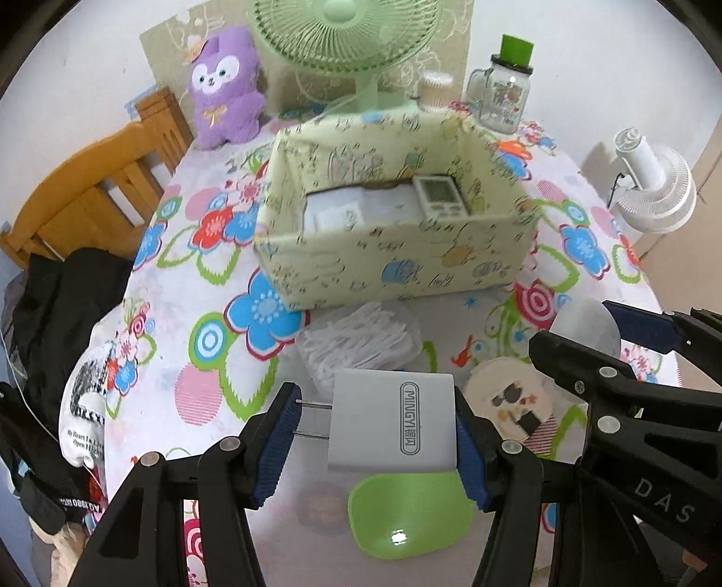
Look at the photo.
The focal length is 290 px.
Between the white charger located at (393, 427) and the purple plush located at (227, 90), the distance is 50.0 centimeters.
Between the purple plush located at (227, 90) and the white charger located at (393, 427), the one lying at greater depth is the purple plush.
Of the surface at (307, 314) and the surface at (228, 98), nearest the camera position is the surface at (307, 314).
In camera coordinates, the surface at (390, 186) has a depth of 31.5 centimeters.
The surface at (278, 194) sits 20.5 centimeters from the camera.
